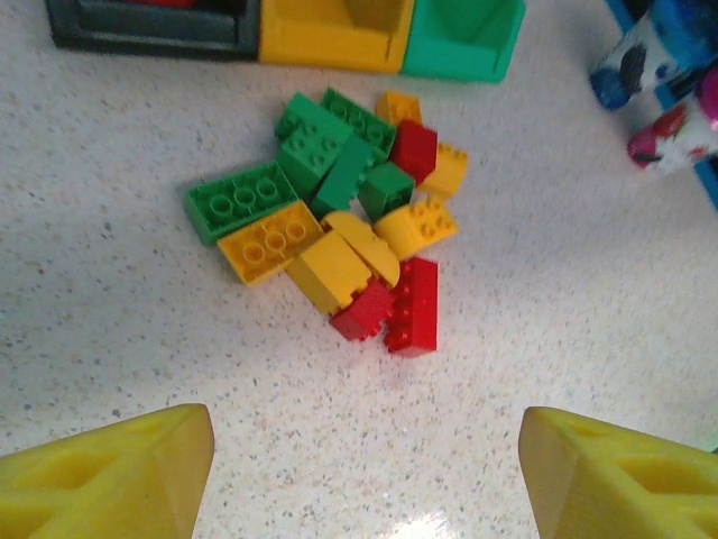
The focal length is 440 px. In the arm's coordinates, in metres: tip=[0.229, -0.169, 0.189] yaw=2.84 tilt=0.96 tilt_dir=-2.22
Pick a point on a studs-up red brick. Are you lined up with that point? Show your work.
Studs-up red brick: pixel (417, 143)
Spot straight below the gripper: (222, 444)
Error right in the image ~ 0.112 m
Error up in the image ~ 0.219 m
Image right, in the arm's axes = (cos(yaw), sin(yaw)) = (cos(2.84), sin(2.84)) = (-0.955, 0.297)
Image up, in the arm's axes = (-sin(yaw), cos(yaw)) = (-0.297, -0.955)
Move = error right * image right + error up * image up = 0.112 * (-0.955, 0.297) + 0.219 * (-0.297, -0.955) = (-0.172, -0.176) m
Goal = tip + move = (0.229, -0.169) + (-0.172, -0.176) = (0.057, -0.345) m
Length of the move = sqrt((-0.172)**2 + (-0.176)**2) = 0.246 m
Lined up (within 0.02 m)? 0.246 >= 0.02, so no
